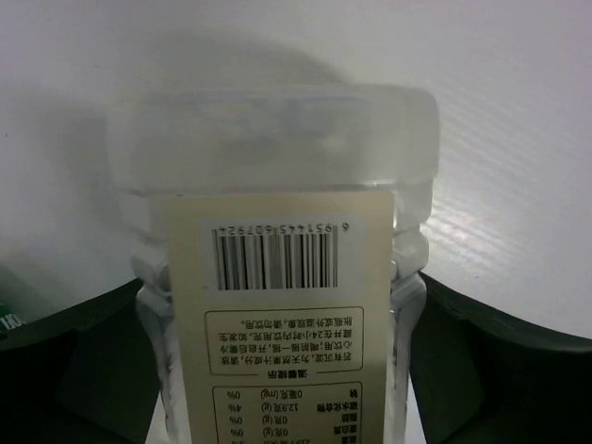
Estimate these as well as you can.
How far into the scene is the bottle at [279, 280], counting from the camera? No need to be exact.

3in

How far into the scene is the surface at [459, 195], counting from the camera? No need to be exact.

6in

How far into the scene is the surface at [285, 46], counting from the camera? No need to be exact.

6in

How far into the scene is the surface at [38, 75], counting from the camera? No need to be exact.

6in

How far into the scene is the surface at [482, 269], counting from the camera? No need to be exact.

7in

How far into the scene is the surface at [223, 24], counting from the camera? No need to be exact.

6in

